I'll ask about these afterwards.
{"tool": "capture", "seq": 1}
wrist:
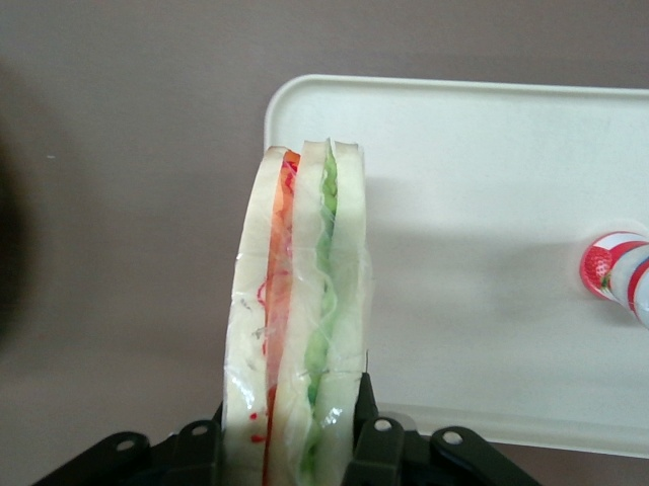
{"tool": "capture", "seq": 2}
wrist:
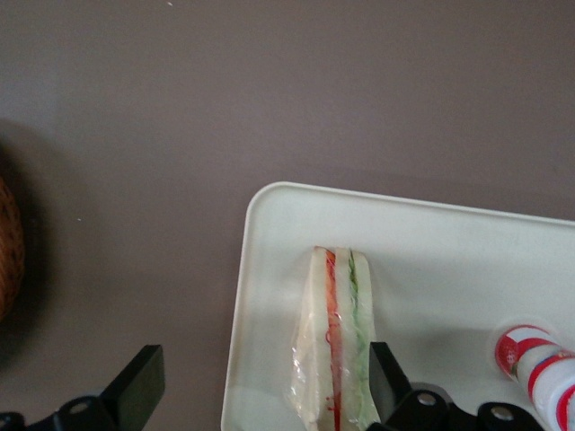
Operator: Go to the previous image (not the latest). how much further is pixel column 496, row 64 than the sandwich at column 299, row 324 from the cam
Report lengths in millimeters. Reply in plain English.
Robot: Pixel column 496, row 64 is 127 mm farther back.
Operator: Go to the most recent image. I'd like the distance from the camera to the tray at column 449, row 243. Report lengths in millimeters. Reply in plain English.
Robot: 299 mm.
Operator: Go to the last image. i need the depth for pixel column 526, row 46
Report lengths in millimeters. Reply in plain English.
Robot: I'd estimate 283 mm.
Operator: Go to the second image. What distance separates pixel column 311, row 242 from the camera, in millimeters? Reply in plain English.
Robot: Somewhere near 313 mm.
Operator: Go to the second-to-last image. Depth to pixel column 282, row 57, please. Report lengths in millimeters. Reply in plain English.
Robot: Roughly 273 mm.
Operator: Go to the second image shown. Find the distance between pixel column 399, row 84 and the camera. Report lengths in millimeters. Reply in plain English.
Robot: Maybe 298 mm.
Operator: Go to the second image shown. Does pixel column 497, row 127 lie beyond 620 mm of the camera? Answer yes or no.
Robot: No.
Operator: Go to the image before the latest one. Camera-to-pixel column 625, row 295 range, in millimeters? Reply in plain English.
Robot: 235 mm, roughly.
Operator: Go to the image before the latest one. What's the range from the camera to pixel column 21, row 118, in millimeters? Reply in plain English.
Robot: Pixel column 21, row 118 sits about 298 mm away.
